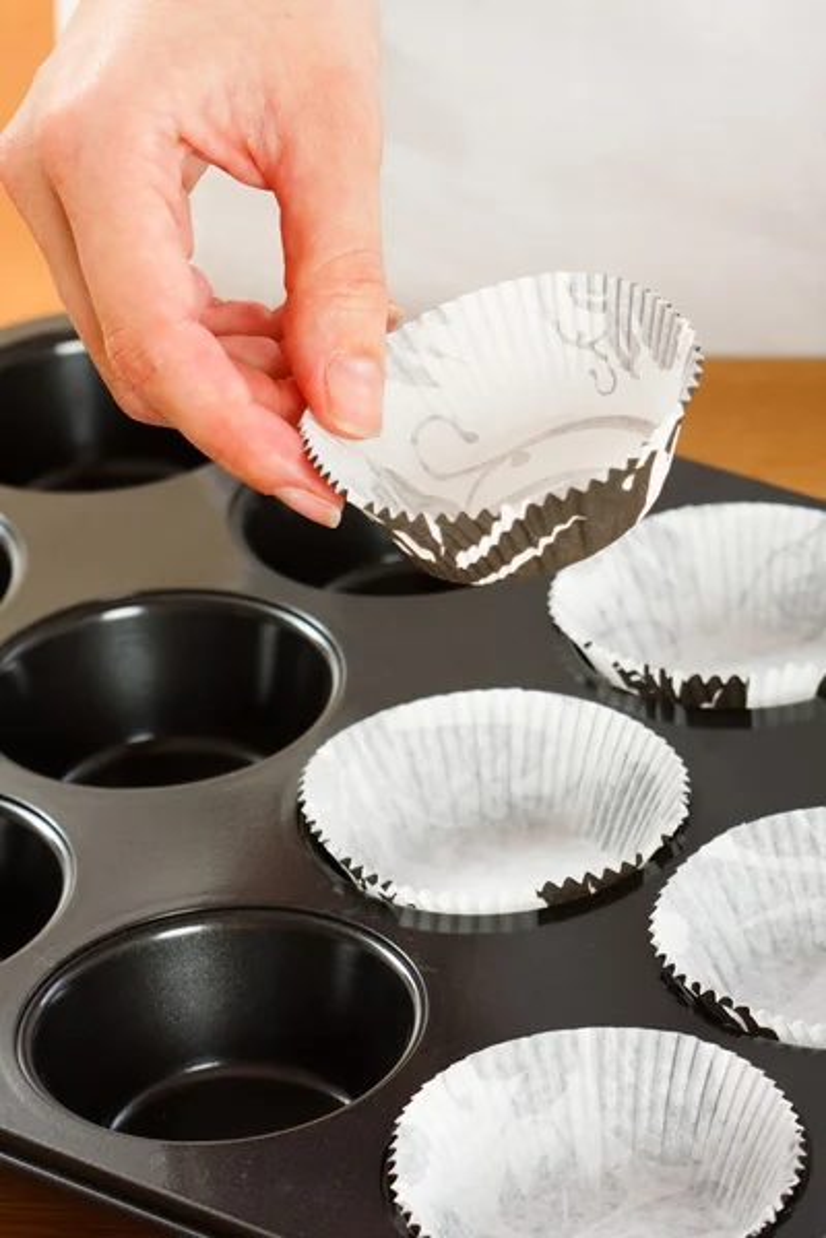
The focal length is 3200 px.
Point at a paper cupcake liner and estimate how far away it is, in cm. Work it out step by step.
Pixel: (521, 426)
Edge pixels: (368, 512), (690, 331)
Apparent size = √((690 − 368)² + (512 − 331)²) = 369 px
Actual size ≈ 6.7 cm
Distance = focal length × actual size / apparent size = 3200 × 6.7 / 369 = 58.1 cm
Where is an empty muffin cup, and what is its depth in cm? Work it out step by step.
Pixel: (224, 1026)
Edge pixels: (21, 1051), (422, 1001)
Apparent size = √((422 − 21)² + (1051 − 1001)²) = 404 px
Actual size ≈ 7.0 cm
Distance = focal length × actual size / apparent size = 3200 × 7.0 / 404 = 55.4 cm
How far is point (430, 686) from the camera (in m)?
0.611
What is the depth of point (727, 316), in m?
0.732
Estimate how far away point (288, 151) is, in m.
0.580
